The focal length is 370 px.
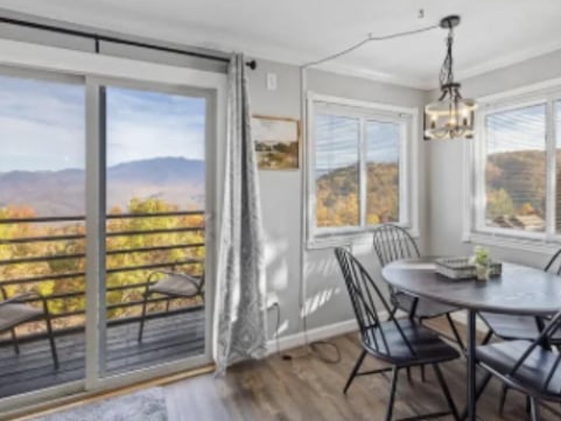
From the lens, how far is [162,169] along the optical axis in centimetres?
278

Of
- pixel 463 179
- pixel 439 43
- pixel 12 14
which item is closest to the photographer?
pixel 12 14

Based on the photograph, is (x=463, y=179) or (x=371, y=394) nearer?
(x=371, y=394)

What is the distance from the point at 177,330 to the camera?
298 cm

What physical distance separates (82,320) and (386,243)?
2.68 metres

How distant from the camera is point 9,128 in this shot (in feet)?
7.76

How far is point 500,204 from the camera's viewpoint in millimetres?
3364

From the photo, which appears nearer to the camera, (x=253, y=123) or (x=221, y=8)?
(x=221, y=8)

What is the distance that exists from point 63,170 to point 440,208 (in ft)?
11.3

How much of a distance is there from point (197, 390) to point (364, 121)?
9.05ft

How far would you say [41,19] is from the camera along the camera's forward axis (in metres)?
2.35

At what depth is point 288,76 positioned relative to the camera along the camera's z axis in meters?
3.12

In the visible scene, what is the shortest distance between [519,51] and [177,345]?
3.71m

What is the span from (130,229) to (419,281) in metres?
2.01

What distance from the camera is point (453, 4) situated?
2226mm

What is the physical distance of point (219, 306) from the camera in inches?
109

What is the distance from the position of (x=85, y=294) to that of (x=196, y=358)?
950 mm

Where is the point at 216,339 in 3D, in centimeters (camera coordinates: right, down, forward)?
(-47, 96, 279)

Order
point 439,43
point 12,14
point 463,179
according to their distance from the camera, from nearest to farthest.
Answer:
1. point 12,14
2. point 439,43
3. point 463,179

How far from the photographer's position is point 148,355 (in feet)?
9.37

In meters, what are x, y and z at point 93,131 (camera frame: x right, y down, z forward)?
(-1.25, -0.54, 2.51)

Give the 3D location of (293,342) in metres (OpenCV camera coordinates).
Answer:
(0.12, 1.14, 3.22)

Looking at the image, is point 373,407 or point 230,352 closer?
point 373,407
